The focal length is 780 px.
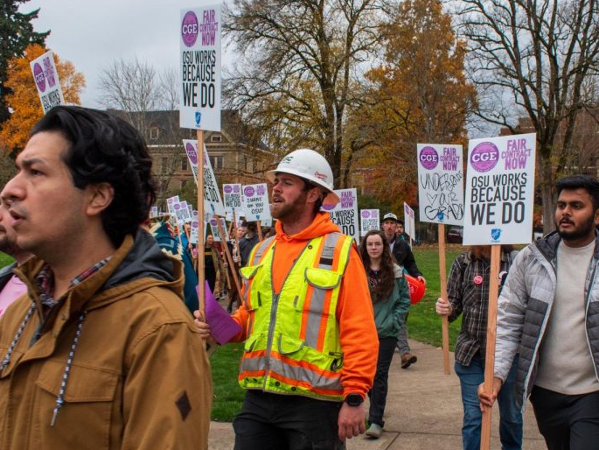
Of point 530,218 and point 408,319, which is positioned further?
point 408,319

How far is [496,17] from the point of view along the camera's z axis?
125 ft

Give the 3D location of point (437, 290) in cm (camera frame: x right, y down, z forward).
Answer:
(364, 171, 2035)

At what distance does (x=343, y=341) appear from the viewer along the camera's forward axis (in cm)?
367

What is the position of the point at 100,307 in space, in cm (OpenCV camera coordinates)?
(-44, 18, 178)

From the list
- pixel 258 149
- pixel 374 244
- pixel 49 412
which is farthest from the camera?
pixel 258 149

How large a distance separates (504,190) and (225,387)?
476cm

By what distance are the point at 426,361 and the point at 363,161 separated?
111ft

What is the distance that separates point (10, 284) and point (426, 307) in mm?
14358

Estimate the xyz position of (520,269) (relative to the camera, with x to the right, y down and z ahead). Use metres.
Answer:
(1.17, 0.23, 4.06)

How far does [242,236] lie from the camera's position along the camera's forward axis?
15.9 metres

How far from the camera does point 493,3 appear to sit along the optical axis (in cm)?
3809

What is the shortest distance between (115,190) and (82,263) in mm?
188

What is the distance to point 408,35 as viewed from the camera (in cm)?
4044

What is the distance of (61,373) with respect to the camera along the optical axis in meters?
1.76

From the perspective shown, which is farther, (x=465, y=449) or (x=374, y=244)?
(x=374, y=244)

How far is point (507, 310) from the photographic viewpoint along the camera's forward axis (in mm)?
4070

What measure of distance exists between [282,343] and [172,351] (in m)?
1.95

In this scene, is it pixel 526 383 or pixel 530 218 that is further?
pixel 530 218

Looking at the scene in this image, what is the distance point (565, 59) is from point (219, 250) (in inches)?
1185

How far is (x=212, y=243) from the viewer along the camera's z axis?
9.04 m

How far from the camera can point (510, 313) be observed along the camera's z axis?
407 centimetres

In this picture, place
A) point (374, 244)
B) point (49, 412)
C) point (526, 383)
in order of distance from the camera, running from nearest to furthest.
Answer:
point (49, 412)
point (526, 383)
point (374, 244)
